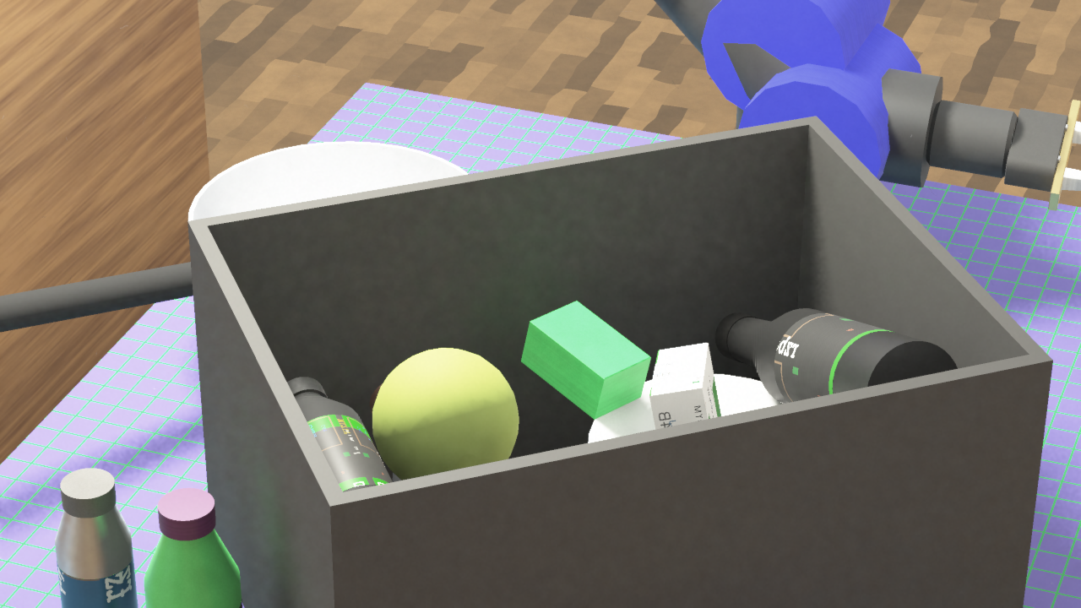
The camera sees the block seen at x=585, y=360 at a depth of 1.57 metres.
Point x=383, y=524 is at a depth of 1.33 metres.
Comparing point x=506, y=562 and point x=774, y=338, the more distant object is point x=774, y=338.
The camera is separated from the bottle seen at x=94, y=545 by 1.49 metres.
